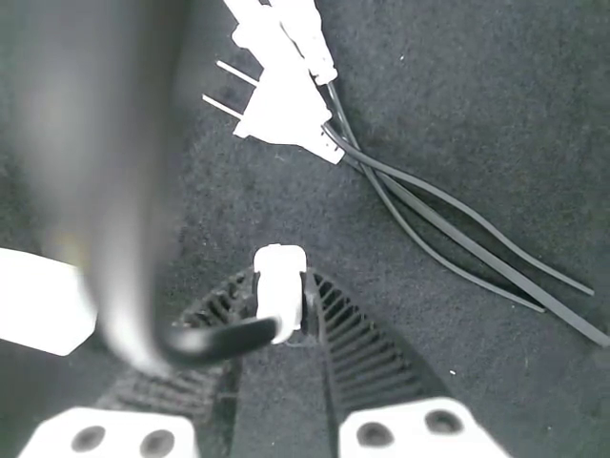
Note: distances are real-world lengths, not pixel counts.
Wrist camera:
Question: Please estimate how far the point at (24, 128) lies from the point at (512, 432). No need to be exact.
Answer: 238 mm

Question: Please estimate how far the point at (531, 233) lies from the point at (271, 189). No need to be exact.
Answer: 103 mm

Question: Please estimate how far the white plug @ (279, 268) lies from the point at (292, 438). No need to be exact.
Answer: 109 mm

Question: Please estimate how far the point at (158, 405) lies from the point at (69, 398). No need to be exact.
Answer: 145 mm

